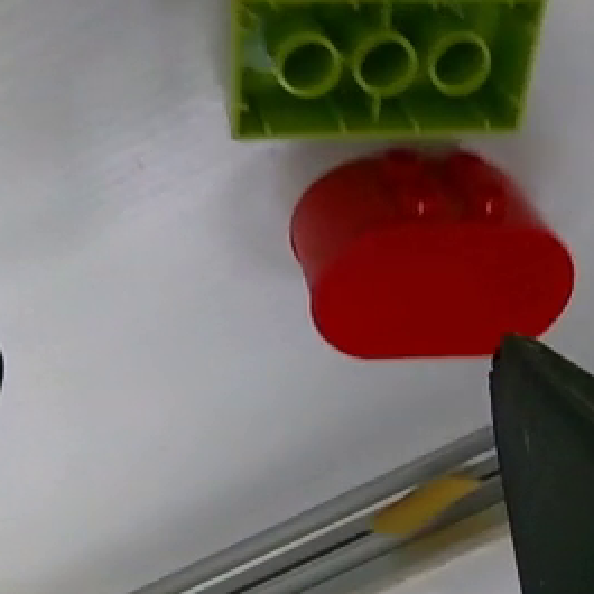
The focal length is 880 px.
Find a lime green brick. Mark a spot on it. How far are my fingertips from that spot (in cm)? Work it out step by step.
Where the fingertips would meet: pixel (231, 353), depth ≈ 14.9 cm
Lime green brick: pixel (344, 50), depth ≈ 18.1 cm
Ahead = object depth - fingertip depth = 18.1 - 14.9 = 3.2 cm
Right of the fingertips ≈ 2.2 cm
Down from the fingertips ≈ -5.9 cm
Straight-line distance = √(ahead² + right² + down²) = √(3.2² + 2.2² + (-5.9)²) = 7.1 cm
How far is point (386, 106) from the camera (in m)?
0.191
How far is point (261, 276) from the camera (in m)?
0.232
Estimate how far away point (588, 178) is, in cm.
22.9
